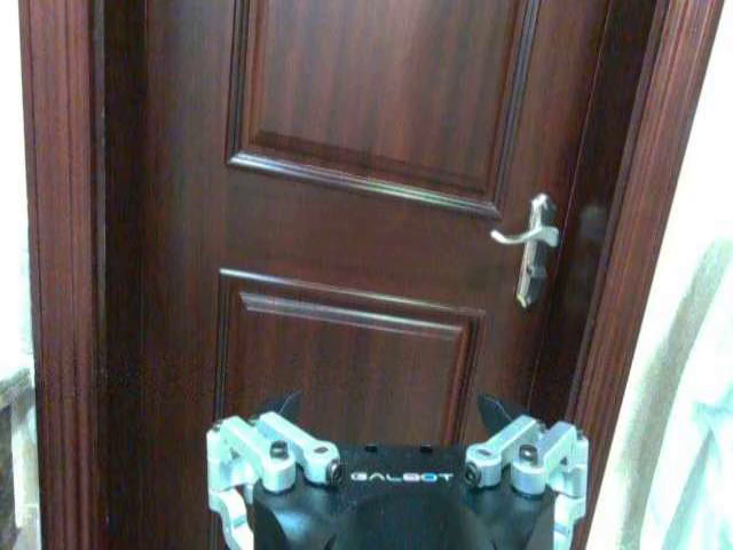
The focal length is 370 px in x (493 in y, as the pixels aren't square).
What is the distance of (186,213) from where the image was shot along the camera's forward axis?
0.538 metres

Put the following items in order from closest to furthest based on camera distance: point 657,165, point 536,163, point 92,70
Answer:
point 92,70
point 657,165
point 536,163

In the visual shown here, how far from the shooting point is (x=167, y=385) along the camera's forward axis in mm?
578

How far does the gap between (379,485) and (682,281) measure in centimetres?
61.1

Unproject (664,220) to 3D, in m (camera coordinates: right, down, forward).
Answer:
(0.400, -0.061, 0.501)

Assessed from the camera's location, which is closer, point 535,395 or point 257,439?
point 257,439

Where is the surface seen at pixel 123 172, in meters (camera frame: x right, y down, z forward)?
(-0.309, -0.102, 0.466)

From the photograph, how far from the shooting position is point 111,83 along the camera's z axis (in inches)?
16.79

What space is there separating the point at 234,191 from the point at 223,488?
1.463ft

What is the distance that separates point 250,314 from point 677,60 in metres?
0.635

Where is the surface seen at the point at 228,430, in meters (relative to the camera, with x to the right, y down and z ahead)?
(-0.055, 0.044, 0.145)

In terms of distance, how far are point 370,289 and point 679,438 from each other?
1.700 ft

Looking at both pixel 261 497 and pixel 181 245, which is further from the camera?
pixel 181 245

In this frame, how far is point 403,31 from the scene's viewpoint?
52.9 cm

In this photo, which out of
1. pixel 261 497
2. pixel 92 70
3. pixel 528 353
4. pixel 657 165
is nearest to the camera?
pixel 261 497

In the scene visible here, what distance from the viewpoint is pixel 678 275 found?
53.3 cm

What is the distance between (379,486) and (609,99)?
0.591 meters

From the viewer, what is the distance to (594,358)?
0.533m

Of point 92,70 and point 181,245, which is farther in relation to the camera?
point 181,245

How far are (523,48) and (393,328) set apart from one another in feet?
1.227

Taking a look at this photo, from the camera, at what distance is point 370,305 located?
0.595 m

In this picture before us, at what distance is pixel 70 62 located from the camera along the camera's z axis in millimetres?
401

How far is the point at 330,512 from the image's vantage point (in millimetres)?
113
